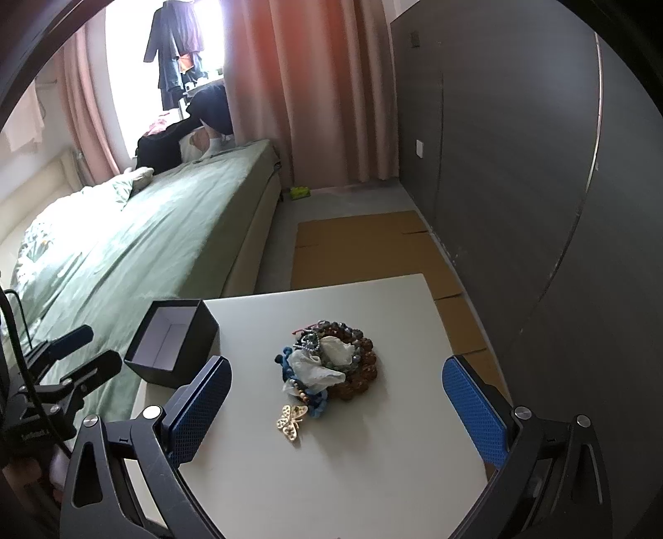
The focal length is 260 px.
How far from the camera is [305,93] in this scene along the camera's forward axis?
3.869 feet

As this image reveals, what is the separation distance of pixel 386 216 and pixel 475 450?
1303 mm

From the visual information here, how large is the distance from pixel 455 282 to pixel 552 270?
528 mm

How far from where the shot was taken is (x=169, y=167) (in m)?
1.421

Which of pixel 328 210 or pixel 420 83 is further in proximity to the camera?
pixel 328 210

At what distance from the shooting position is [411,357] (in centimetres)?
29.2

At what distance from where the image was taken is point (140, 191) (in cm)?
119.5

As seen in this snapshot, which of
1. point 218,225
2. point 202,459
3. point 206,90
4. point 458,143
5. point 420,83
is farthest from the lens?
point 206,90

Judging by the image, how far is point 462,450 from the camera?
0.196 metres

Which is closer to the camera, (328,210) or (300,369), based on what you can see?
(300,369)

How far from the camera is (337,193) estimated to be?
5.379 ft

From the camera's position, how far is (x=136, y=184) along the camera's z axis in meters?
1.180

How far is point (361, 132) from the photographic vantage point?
1364mm

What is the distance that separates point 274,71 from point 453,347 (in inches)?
65.64

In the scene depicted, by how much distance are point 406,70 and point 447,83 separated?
0.500 meters

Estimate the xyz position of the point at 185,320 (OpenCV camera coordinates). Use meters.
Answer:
(-0.241, 0.057, 0.359)

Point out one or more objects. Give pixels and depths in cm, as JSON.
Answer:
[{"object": "green bed", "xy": [157, 232], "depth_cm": 65.8}, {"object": "gold butterfly brooch", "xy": [292, 421], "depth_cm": 24.9}, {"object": "white table", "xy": [352, 464], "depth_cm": 21.1}]

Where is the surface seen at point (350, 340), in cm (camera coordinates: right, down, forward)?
(1.8, 6.5, 29.1)
